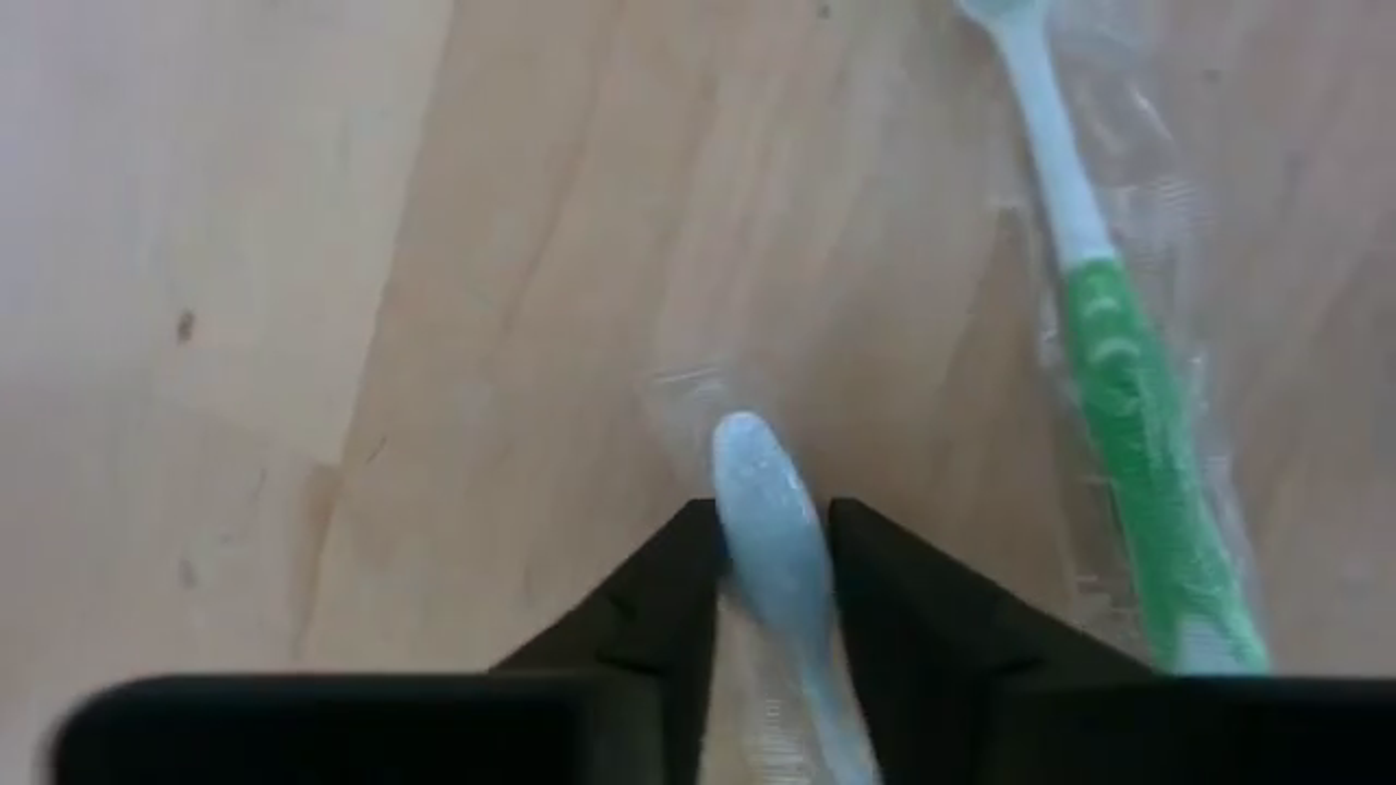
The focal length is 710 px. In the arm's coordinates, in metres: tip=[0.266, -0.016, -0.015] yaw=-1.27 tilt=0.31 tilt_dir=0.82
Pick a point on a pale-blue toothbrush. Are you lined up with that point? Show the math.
Pale-blue toothbrush: pixel (768, 513)
Spot straight below the gripper: (768, 522)
Gap right in the image ≈ 0.001 m
Gap up in the image ≈ 0.005 m
Image right, in the arm's axes = (cos(yaw), sin(yaw)) = (cos(-1.27), sin(-1.27)) = (0.296, -0.955)
Image up, in the arm's axes = (-sin(yaw), cos(yaw)) = (0.955, 0.296)
Move = gap right × image right + gap up × image up = 0.001 × (0.296, -0.955) + 0.005 × (0.955, 0.296) = (0.005, 0.001) m
Target = tip + move = (0.266, -0.016) + (0.005, 0.001) = (0.271, -0.015) m
Distance to move = √(0.005² + 0.001²) = 0.005 m
Lined up (within 0.02 m)? 0.005 < 0.02, so yes
